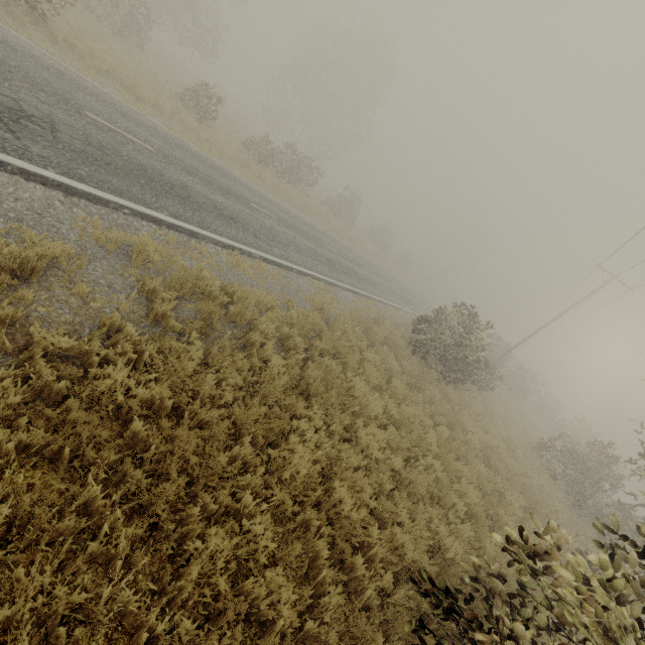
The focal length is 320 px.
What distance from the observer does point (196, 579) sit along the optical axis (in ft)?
9.99

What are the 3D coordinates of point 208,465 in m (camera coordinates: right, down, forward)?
(-1.33, 1.66, 3.75)

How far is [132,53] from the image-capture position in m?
18.2

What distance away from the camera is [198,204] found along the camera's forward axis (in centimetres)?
908

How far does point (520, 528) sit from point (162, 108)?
714 inches

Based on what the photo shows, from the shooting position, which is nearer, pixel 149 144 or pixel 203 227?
pixel 203 227

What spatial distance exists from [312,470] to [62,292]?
4.13 meters

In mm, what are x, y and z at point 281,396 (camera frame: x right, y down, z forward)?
(-668, 1213, 5281)

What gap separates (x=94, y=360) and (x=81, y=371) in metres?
0.23

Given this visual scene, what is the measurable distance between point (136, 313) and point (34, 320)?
5.01ft

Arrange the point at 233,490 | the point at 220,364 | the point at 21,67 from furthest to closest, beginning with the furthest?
the point at 21,67
the point at 220,364
the point at 233,490

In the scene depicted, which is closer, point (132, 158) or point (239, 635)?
point (239, 635)

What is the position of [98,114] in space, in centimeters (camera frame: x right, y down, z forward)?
(-588, -545, 845)

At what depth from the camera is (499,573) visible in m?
3.77

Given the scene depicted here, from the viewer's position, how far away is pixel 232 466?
159 inches

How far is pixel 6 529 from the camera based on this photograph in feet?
8.32

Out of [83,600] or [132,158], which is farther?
[132,158]

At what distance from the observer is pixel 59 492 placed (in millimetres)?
2922

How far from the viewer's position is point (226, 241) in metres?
8.83

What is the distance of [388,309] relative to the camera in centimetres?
1902

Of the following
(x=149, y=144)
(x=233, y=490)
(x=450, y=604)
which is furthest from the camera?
(x=149, y=144)

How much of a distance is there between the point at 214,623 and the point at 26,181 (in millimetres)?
6588
